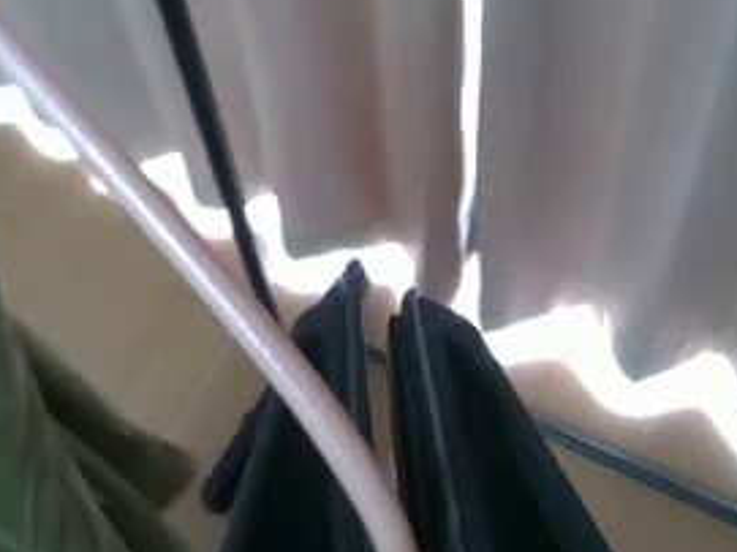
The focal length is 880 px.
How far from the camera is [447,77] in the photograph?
808 mm

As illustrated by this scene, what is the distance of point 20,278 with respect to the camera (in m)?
1.26

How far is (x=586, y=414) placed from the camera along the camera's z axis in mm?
1053

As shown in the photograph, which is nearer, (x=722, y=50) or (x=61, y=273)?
(x=722, y=50)

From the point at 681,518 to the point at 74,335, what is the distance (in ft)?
2.66

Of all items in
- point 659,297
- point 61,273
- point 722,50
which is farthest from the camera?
point 61,273

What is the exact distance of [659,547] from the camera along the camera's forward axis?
96.6cm

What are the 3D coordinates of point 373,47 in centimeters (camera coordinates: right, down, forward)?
(0.2, -19.7, 79.3)

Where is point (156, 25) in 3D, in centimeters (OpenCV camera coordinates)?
(-21.6, -25.0, 90.3)

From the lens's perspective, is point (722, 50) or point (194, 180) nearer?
point (722, 50)

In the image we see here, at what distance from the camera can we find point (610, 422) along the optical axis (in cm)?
104.6

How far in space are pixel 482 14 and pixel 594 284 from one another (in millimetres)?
409

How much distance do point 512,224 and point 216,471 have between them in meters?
0.47

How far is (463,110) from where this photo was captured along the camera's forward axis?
2.741 ft

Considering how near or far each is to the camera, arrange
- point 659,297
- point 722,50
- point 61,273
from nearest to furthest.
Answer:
point 722,50
point 659,297
point 61,273

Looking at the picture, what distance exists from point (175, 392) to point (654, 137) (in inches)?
26.37

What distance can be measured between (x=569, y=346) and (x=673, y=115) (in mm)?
407

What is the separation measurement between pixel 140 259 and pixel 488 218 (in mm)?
545

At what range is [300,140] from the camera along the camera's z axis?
3.088ft

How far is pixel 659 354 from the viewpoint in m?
1.04

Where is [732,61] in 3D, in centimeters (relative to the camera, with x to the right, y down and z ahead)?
(26.4, -15.5, 67.6)

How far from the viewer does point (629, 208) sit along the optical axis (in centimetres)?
87.9

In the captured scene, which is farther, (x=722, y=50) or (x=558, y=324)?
(x=558, y=324)
